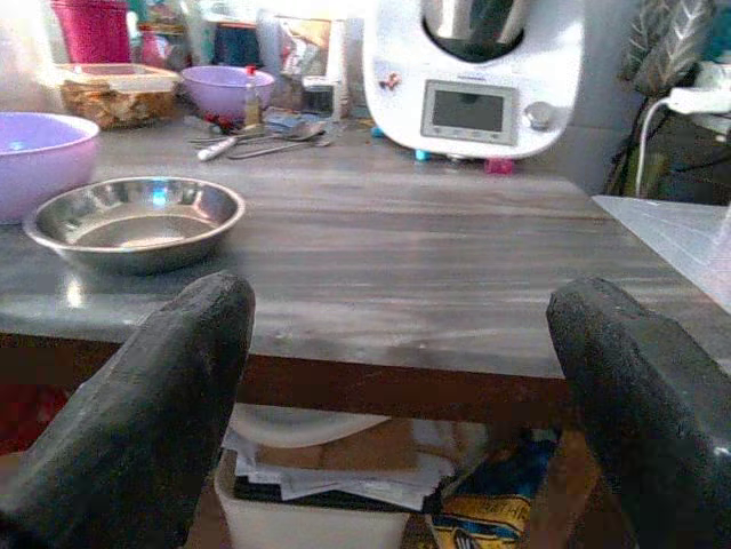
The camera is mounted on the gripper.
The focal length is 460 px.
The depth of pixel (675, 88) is 63.5 cm.
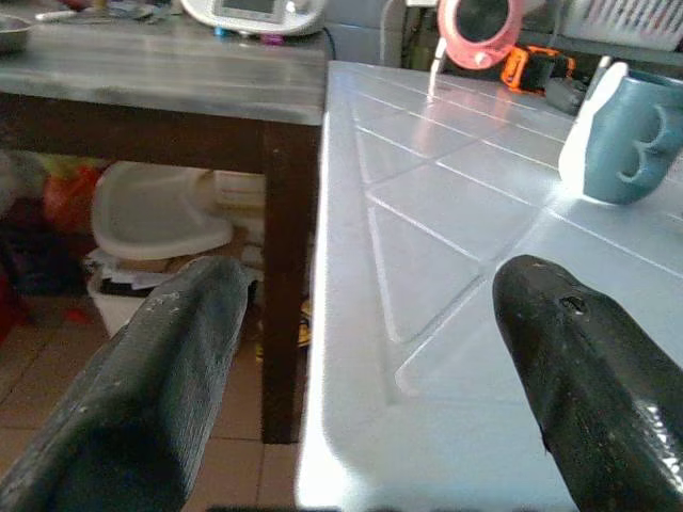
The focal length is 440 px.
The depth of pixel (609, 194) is 32.9 cm.
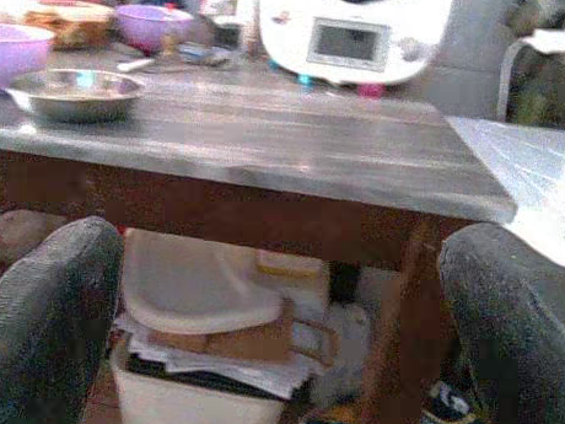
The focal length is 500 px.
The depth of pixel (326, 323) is 99.0 cm.
